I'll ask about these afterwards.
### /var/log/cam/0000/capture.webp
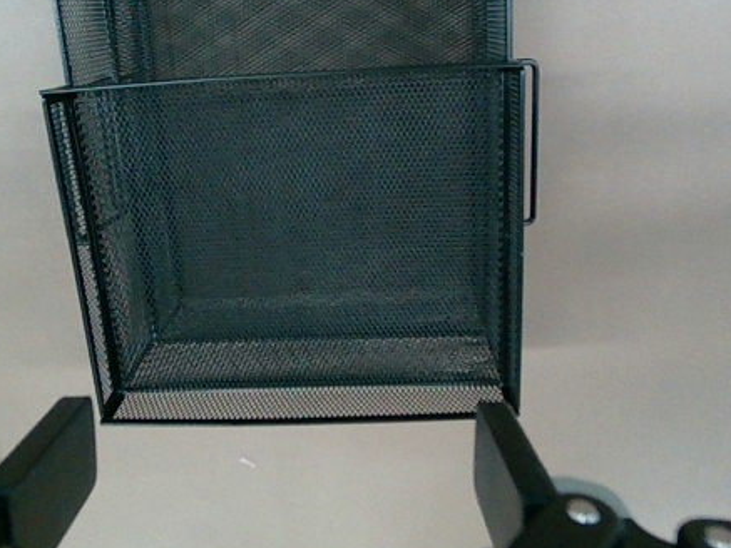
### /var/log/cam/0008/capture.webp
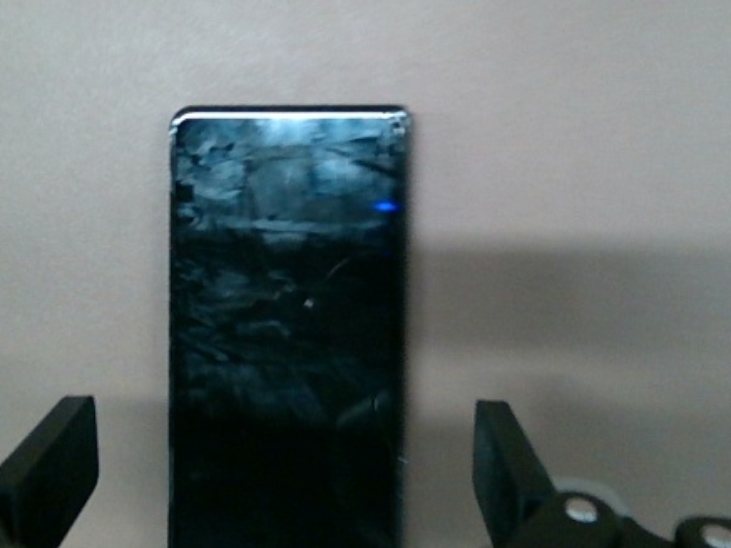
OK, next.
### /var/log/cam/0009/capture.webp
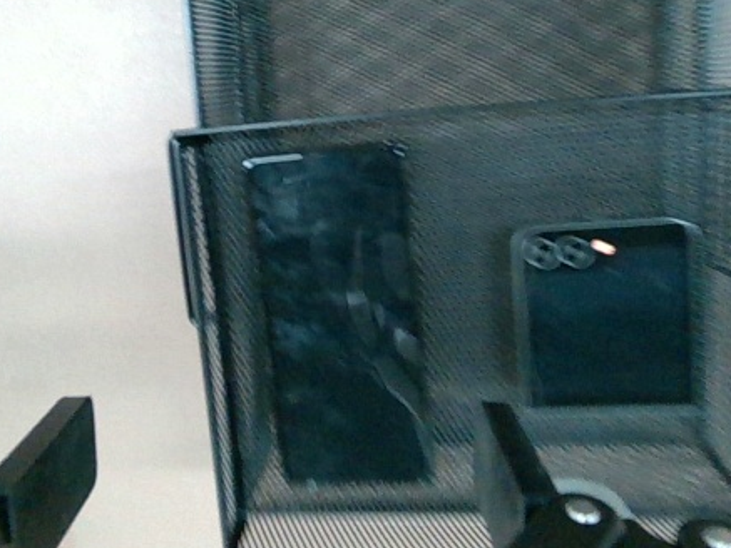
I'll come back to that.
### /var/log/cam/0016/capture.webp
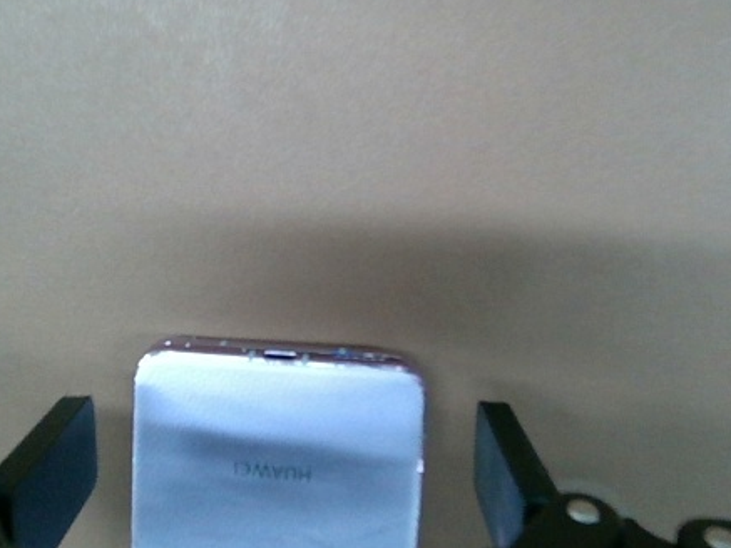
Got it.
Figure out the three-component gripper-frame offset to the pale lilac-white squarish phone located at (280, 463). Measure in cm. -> 0.3 cm left / 1.3 cm down / 0.0 cm forward
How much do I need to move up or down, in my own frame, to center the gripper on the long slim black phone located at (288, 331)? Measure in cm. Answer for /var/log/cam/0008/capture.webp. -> 1.0 cm up
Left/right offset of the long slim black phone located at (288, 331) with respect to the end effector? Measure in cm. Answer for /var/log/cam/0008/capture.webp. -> 0.3 cm left
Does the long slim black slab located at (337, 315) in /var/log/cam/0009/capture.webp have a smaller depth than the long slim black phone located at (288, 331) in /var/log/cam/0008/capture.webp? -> no
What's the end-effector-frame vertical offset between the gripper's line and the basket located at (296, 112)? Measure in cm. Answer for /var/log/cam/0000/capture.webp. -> 7.3 cm up
